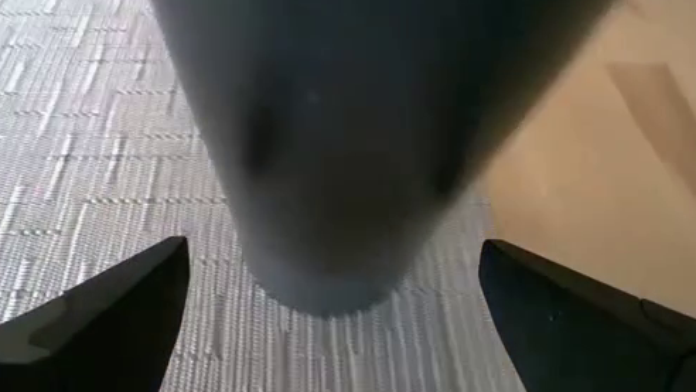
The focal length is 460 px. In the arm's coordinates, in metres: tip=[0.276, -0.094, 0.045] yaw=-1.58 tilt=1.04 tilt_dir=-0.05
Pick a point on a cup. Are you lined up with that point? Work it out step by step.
Cup: at (340, 109)
Spot straight below the gripper: (344, 264)
Offset right in the image ≈ -0.008 m
Offset up in the image ≈ -0.004 m
Image right, in the arm's axes = (cos(yaw), sin(yaw)) = (cos(-1.58), sin(-1.58)) = (-0.009, -1.000)
Image up, in the arm's axes = (-sin(yaw), cos(yaw)) = (1.000, -0.009)
Move = offset right × image right + offset up × image up = -0.008 × (-0.009, -1.000) + (-0.004) × (1.000, -0.009) = (-0.004, 0.008) m
Goal = tip + move = (0.276, -0.094) + (-0.004, 0.008) = (0.272, -0.086) m
Distance to move = √((-0.004)² + 0.008²) = 0.009 m
Lined up (within 0.02 m)? 0.009 < 0.02, so yes
